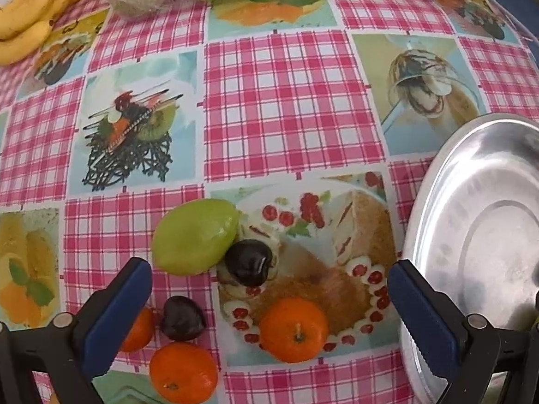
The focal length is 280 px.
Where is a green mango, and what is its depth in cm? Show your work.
Location: (196, 237)
Edge pixels: (194, 200), (197, 274)
Span in pixels = √((197 − 194)² + (274 − 200)²) = 74 px
Real span ≈ 4.1 cm
Depth = focal length × real span ÷ span in pixels = 280 × 4.1 ÷ 74 = 15.5 cm
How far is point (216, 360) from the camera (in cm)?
15.1
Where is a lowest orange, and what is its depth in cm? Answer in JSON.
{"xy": [183, 375], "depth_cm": 12.0}
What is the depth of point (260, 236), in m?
0.17
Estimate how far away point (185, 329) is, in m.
0.14
